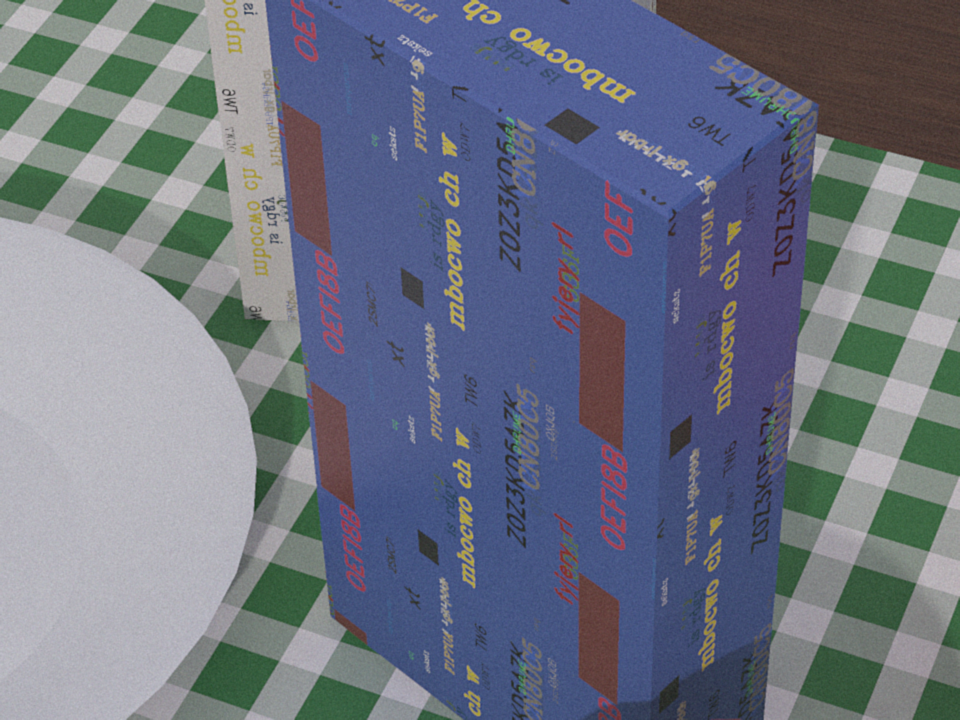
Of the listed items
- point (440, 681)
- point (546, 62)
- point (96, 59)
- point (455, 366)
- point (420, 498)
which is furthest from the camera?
point (96, 59)

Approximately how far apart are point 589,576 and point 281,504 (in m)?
0.134

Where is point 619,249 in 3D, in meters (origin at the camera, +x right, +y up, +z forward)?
(0.022, 0.018, 0.411)

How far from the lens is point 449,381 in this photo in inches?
18.64

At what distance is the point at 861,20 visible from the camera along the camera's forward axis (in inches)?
73.18

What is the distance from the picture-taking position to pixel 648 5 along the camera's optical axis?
554mm

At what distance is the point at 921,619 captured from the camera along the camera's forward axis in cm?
56.5

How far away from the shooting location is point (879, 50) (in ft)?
6.020

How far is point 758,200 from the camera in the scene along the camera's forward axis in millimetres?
416

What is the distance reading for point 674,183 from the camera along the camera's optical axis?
40.1 centimetres

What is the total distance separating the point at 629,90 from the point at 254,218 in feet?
0.680

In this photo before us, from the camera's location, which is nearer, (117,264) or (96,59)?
(117,264)

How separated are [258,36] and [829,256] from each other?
6.36 inches

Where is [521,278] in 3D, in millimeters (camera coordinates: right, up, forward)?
(7, 14, 437)

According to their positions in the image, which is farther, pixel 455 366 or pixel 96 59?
pixel 96 59

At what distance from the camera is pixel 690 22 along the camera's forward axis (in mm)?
1862

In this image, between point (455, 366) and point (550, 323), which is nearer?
point (550, 323)

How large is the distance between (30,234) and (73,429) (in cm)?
5.3

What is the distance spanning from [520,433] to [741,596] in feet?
0.194

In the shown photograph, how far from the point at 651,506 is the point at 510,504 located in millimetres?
43

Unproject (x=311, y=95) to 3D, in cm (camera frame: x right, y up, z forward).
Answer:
(-2.9, 4.6, 45.3)

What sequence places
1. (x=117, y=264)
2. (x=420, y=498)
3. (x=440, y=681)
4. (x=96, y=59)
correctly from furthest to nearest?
(x=96, y=59) > (x=117, y=264) > (x=440, y=681) > (x=420, y=498)

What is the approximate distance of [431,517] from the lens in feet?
1.667
